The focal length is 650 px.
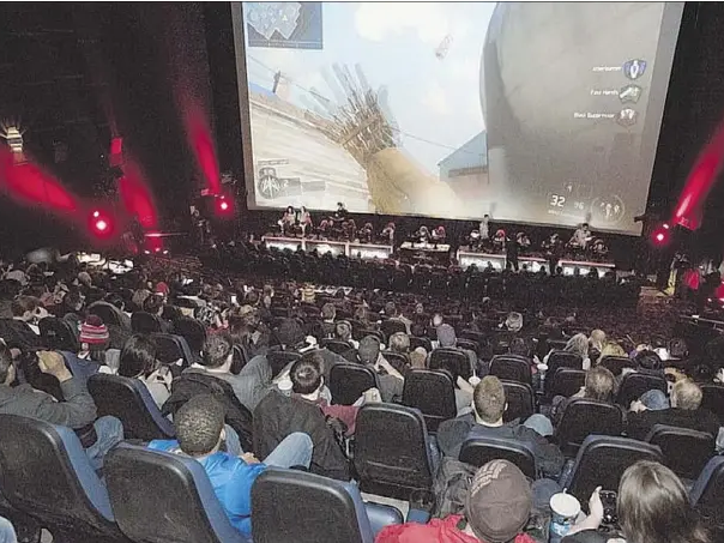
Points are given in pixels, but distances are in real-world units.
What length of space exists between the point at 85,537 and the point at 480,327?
6.30 m

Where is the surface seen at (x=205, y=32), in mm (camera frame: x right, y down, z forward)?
(-3778, -5759, 15733)

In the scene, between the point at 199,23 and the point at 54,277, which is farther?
the point at 199,23

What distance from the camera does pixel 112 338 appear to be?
249 inches

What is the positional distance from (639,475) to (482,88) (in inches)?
462

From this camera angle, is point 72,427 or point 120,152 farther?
point 120,152

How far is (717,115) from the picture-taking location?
1249 cm

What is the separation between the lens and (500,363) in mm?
6104

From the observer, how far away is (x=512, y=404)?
5.15m

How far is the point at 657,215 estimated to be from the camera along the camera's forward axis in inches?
523

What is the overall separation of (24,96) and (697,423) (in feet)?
40.3

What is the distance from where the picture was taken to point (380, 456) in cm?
421

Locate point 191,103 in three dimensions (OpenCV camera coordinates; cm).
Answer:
(-417, -409, 1589)

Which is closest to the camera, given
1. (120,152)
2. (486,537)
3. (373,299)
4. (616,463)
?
(486,537)

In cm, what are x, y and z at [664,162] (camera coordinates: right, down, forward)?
(614, -221, 1326)

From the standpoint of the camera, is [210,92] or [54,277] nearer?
[54,277]

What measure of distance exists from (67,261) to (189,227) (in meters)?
4.79

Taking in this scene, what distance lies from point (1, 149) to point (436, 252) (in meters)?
8.70

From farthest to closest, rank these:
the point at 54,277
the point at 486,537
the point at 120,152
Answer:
1. the point at 120,152
2. the point at 54,277
3. the point at 486,537

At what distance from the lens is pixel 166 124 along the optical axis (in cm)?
1573

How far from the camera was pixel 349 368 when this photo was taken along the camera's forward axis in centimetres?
508

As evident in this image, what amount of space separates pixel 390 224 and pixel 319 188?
6.77ft

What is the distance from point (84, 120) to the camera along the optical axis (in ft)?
45.0
